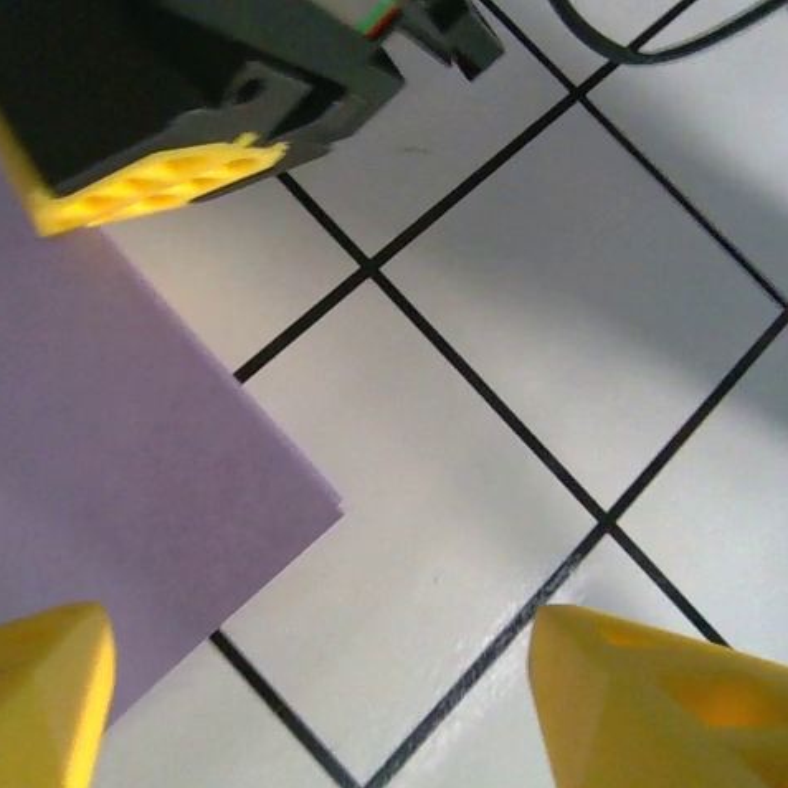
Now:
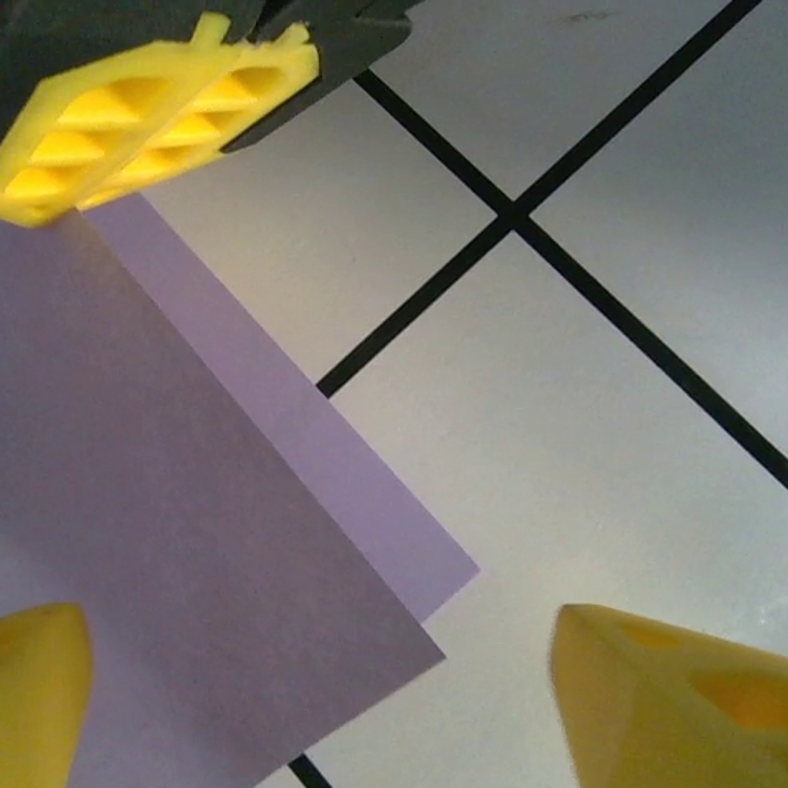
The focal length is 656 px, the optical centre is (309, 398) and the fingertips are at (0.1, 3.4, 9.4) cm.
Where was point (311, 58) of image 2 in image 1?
[277, 158]
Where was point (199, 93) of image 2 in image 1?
[211, 168]
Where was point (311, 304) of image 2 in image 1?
[230, 316]
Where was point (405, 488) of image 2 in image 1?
[295, 447]
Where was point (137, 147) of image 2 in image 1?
[153, 193]
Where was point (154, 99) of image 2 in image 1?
[192, 168]
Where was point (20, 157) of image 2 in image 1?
[98, 190]
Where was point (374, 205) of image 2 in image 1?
[278, 250]
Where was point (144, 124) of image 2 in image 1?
[175, 180]
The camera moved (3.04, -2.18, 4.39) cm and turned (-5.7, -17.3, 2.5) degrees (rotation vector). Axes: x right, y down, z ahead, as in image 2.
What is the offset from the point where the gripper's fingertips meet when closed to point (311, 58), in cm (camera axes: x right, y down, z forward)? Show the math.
Match in image 1: (277, 158)
Lens distortion: small
Corrected for the turn = (277, 158) rotated by (5.7, 17.3, -2.5) degrees = (469, 69)
Parallax in x = 469 − 311 = 158 px
Pixels from centre = 469 − 309 = 160 px
Depth = (focal length × move right − pixels from centre × move ahead) ÷ parallax = (656 × 3.04 − 160 × 4.39) ÷ 158 = (1994.24 − 702.4) ÷ 158 = 1291.84 ÷ 158 = 8.2 cm
Right of the camera = (x − centre x) × depth ÷ focal length = (311 − 309) × 8.2 ÷ 656 = 0.0 cm
Down from the camera = (y − centre y) × depth ÷ focal length = (58 − 398) × 8.2 ÷ 656 = -4.2 cm
Offset = (right, down, depth) − fingertips = (0.0, -4.2, 8.2) − (0.1, 3.4, 9.4) = (-0.1, -7.6, -1.2) cm
Between the fingers? no
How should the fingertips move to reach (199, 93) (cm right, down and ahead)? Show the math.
Match in image 1: (211, 168)
Lens distortion: small
Corrected for the turn = (211, 168) rotated by (5.7, 17.3, -2.5) degrees = (399, 92)
Parallax in x = 399 − 199 = 200 px
Pixels from centre = 399 − 309 = 90 px
Depth = (focal length × move right − pixels from centre × move ahead) ÷ parallax = (656 × 3.04 − 90 × 4.39) ÷ 200 = (1994.24 − 395.1) ÷ 200 = 1599.14 ÷ 200 = 8.0 cm
Right of the camera = (x − centre x) × depth ÷ focal length = (199 − 309) × 8.0 ÷ 656 = -1.3 cm
Down from the camera = (y − centre y) × depth ÷ focal length = (93 − 398) × 8.0 ÷ 656 = -3.7 cm
Offset = (right, down, depth) − fingertips = (-1.3, -3.7, 8.0) − (0.1, 3.4, 9.4) = (-1.4, -7.1, -1.4) cm
Between the fingers? no
